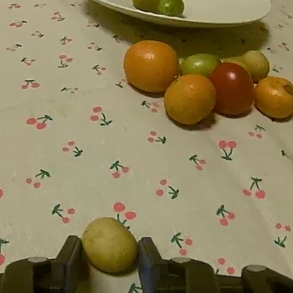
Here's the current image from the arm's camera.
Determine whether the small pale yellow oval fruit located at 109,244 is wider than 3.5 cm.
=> no
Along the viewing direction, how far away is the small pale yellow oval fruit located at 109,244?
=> approx. 14.4 cm
